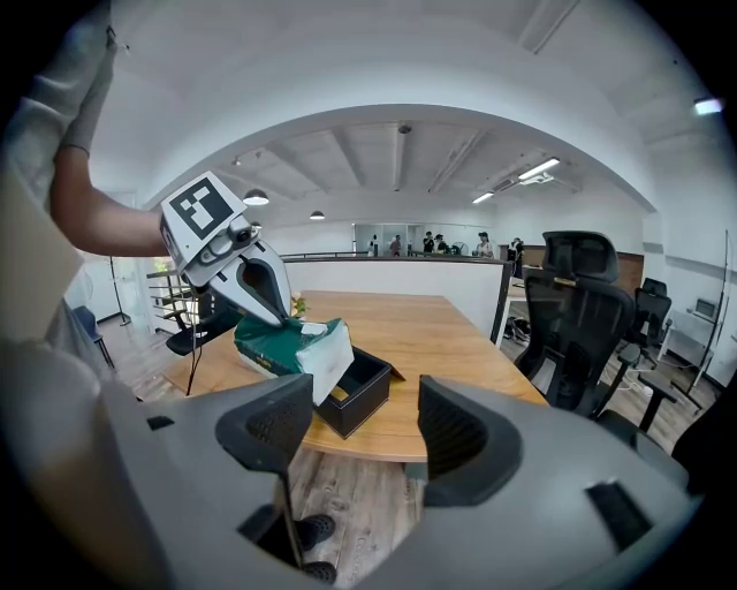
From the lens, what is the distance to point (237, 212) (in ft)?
0.522

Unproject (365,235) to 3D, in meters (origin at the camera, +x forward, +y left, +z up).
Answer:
(6.054, 0.166, 1.983)

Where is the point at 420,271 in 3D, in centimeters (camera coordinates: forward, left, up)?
(115.4, -34.3, 13.5)

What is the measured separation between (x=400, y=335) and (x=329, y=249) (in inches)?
238.67

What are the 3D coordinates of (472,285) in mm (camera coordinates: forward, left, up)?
(1125, -719, 43)

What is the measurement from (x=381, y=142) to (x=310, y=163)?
2040 mm

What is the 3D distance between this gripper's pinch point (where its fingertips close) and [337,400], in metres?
0.169

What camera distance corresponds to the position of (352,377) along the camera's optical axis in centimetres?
38.5

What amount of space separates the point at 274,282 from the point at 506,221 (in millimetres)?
7049

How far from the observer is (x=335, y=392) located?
349 millimetres

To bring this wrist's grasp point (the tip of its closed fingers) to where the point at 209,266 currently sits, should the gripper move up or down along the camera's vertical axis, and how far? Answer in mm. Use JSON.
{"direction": "up", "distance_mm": 80}

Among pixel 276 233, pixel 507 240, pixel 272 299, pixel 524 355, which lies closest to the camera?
pixel 272 299

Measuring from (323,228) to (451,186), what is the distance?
191.05 inches

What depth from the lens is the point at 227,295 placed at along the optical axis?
0.534 ft

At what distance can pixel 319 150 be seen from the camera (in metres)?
3.515

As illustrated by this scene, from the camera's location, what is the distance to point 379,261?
117.6 cm

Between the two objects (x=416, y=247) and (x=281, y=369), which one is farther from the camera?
(x=416, y=247)

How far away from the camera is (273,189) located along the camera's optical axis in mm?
4922

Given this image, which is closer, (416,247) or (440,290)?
(440,290)

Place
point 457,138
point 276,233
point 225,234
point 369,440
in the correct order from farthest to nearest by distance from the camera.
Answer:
1. point 276,233
2. point 457,138
3. point 369,440
4. point 225,234

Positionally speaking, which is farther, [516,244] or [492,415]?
[516,244]

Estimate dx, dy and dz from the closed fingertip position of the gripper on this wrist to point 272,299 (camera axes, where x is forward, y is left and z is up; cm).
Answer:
(11.1, 12.5, 4.3)

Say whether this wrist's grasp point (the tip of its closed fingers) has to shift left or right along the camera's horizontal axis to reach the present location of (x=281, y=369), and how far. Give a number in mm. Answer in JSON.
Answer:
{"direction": "left", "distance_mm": 91}

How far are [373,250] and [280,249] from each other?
12.185 feet

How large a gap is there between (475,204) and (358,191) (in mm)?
4188

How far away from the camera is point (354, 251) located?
20.245 feet

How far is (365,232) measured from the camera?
602.6 centimetres
